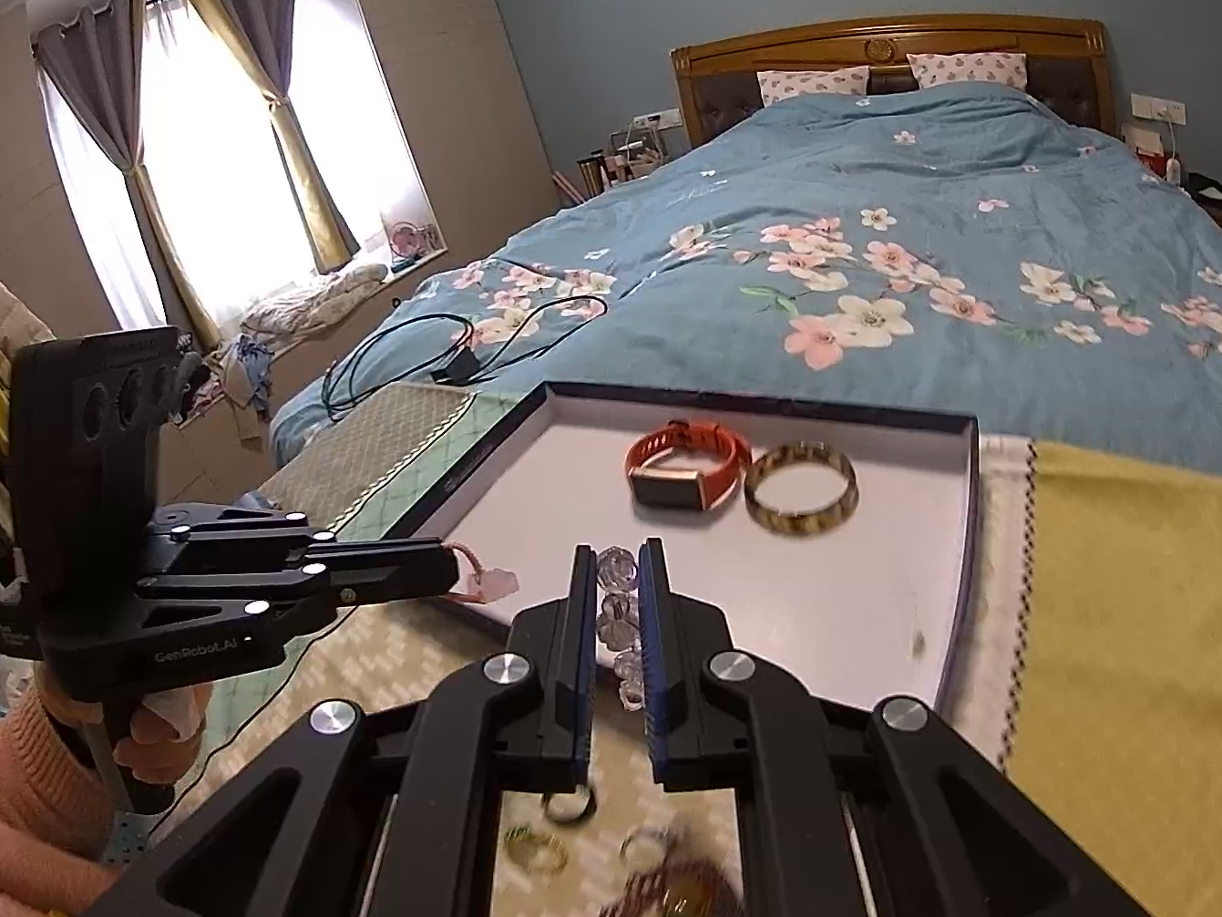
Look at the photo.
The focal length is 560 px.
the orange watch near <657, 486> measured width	2.8 inches
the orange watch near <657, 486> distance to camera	12.0 inches
